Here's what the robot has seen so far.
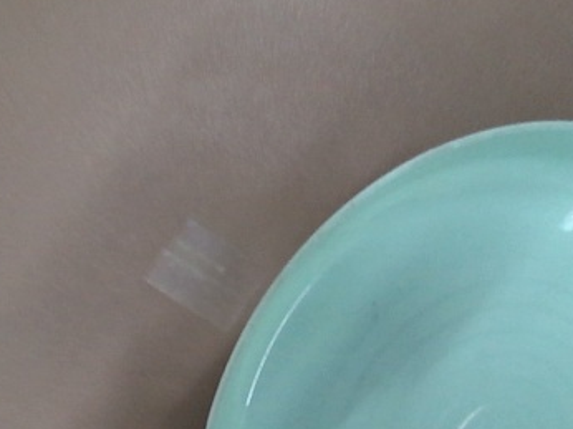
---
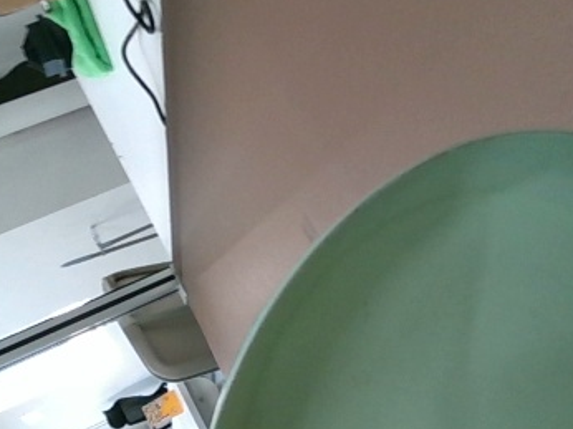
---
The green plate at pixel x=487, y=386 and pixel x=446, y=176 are 3 in apart.
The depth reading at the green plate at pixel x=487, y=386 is 7 in.
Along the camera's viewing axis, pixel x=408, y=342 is 7 in out.
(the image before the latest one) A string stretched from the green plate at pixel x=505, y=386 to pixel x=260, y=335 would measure 3 in.
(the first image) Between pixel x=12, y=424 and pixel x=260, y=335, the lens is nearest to pixel x=260, y=335.
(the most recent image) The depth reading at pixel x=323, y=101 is 15 in.
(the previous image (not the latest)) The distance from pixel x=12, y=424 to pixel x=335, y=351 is 4 in.
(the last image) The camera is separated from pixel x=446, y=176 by 6 in.
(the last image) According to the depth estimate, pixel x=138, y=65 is 31 in from the camera.
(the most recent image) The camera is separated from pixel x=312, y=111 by 16 in.
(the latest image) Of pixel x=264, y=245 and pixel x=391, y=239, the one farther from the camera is pixel x=264, y=245.
